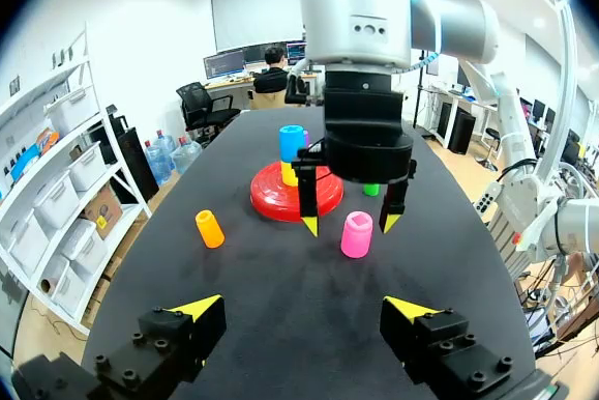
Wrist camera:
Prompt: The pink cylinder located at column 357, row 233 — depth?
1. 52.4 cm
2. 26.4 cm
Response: 2. 26.4 cm

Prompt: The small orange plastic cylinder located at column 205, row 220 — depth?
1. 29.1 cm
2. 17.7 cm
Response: 1. 29.1 cm

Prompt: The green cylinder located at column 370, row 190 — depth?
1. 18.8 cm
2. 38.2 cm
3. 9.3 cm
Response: 2. 38.2 cm

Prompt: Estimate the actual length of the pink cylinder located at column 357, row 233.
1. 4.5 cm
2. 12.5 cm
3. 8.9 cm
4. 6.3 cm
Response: 4. 6.3 cm

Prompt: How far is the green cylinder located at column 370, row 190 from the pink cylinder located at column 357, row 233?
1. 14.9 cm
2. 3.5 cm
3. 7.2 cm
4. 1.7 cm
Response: 1. 14.9 cm

